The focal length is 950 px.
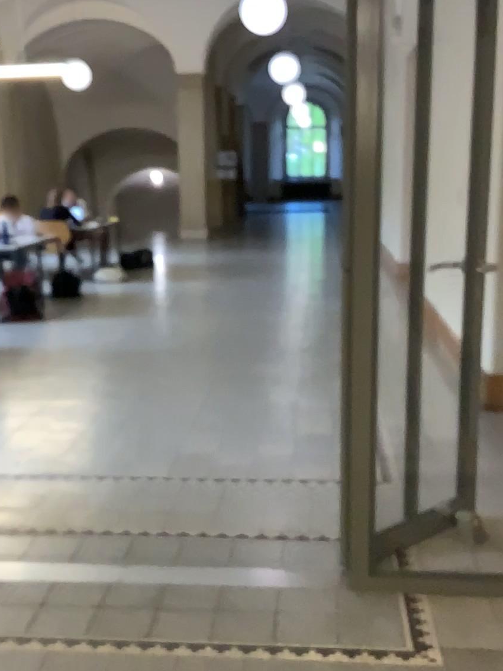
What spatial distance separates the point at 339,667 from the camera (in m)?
2.81

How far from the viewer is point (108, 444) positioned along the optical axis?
16.1 feet

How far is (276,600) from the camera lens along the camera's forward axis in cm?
325

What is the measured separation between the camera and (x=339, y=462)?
3.38m

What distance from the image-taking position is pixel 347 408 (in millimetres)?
3295

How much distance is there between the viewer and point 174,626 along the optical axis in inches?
120

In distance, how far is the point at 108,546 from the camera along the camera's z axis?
371 centimetres

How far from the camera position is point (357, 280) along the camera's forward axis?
10.5ft

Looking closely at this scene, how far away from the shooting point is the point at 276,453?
15.7ft
